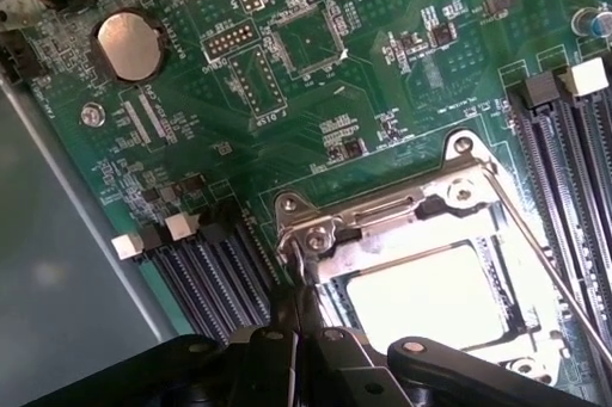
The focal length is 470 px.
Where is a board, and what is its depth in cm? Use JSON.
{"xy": [332, 94], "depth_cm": 14.0}
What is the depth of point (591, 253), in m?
0.14
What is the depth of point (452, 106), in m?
0.14
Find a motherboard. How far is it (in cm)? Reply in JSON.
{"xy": [263, 56], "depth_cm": 13.9}
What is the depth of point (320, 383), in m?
0.10
